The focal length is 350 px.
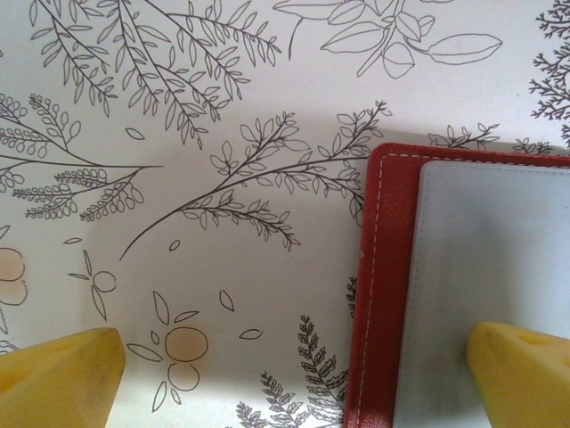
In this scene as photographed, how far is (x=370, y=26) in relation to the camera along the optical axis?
0.097 metres

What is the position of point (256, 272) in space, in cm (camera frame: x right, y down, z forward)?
(-0.9, 1.7, 10.1)

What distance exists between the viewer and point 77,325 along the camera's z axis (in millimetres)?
103

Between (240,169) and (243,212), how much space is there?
0.012 metres

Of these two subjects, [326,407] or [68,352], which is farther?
[326,407]

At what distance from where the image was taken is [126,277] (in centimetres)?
10.2

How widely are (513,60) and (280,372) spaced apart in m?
0.112

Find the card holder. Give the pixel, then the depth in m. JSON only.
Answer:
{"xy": [378, 295], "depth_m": 0.096}

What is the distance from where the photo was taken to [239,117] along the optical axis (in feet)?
0.323

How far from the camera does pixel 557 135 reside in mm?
98

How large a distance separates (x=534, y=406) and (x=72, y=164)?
0.419 feet

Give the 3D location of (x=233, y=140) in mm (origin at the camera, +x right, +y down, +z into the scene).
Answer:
(-15, -21, 99)

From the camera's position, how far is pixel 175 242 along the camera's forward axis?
10.1cm

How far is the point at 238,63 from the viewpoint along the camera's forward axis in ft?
0.320

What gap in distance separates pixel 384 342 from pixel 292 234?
0.040m

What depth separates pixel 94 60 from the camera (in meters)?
0.098

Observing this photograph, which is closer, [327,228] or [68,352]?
[68,352]
